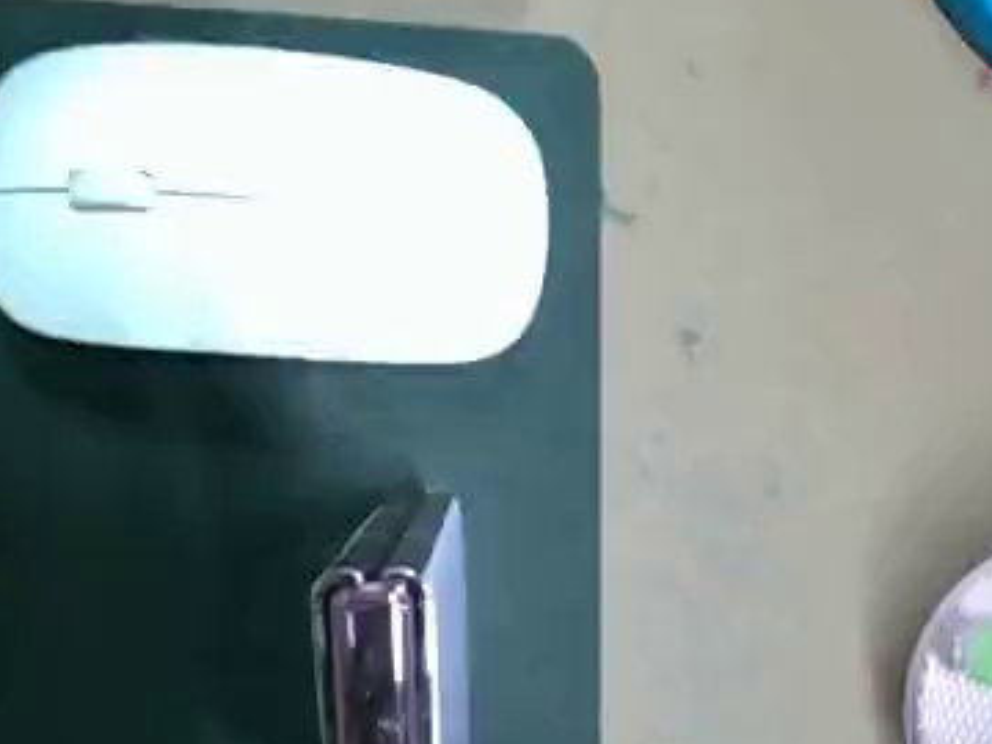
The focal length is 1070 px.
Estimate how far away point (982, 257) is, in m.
0.270
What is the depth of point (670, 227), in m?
0.249
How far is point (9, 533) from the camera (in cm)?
22.0
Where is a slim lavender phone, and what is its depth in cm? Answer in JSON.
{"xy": [389, 604], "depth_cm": 12.0}
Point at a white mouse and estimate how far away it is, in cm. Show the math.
Pixel: (174, 197)
Edges: (250, 353), (269, 48)
Size in pixels = sqrt((269 - 250)^2 + (353 - 48)^2) = 306 px
Real size ≈ 5.8 cm
Distance = focal length * real size / size in pixels = 1070 * 5.8 / 306 = 20.3 cm
